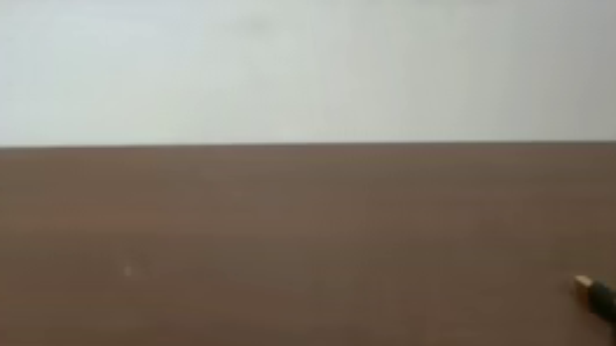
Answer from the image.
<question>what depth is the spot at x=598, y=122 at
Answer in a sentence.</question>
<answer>I'd estimate 613mm.</answer>
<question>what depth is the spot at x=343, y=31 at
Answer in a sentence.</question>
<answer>I'd estimate 594mm.</answer>
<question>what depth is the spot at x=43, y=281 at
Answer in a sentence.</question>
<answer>I'd estimate 458mm.</answer>
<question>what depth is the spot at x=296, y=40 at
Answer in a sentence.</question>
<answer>I'd estimate 600mm.</answer>
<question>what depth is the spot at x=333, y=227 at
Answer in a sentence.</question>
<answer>I'd estimate 507mm.</answer>
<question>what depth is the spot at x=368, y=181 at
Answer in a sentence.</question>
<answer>I'd estimate 569mm.</answer>
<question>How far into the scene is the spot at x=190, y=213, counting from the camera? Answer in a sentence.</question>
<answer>The camera is 532mm from the spot at x=190, y=213.</answer>
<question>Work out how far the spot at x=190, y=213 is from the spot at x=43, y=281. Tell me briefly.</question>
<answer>Looks like 115mm.</answer>
